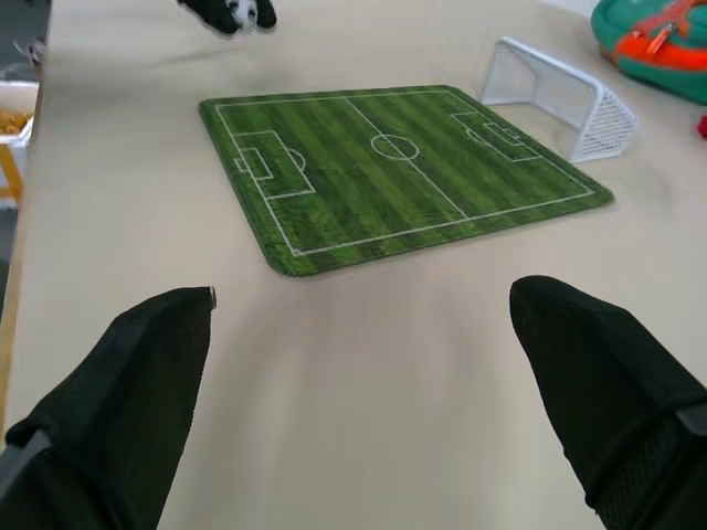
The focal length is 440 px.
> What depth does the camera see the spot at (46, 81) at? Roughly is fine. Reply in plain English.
Its depth is about 33 centimetres.
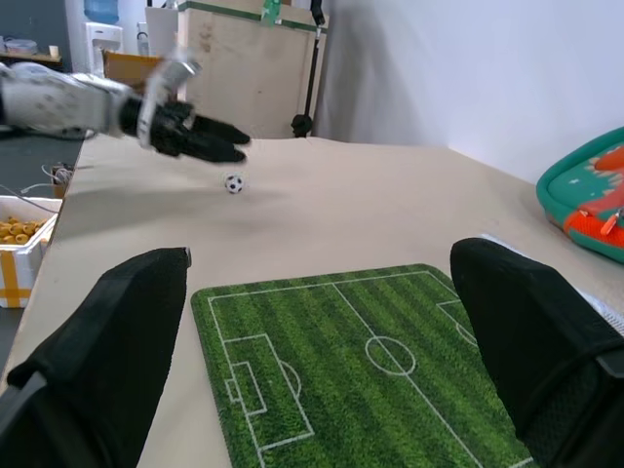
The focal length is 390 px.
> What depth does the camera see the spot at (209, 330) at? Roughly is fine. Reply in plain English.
Its depth is about 26 centimetres.
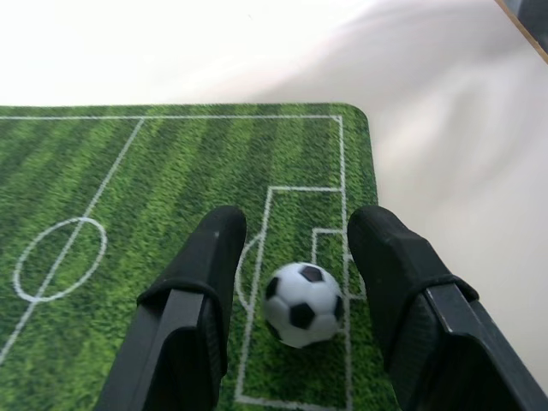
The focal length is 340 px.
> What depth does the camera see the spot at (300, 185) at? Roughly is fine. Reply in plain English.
Its depth is about 16 centimetres.
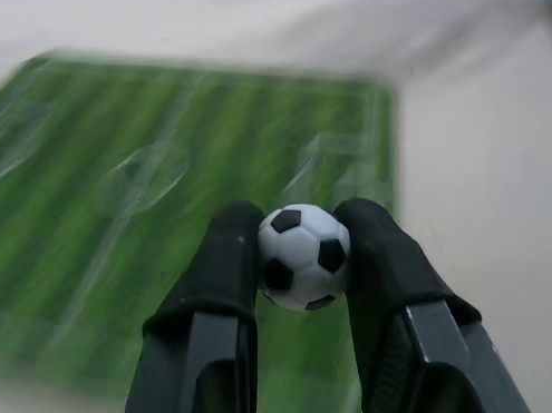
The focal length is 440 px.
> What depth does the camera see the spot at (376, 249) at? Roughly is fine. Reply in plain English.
Its depth is about 8 centimetres.
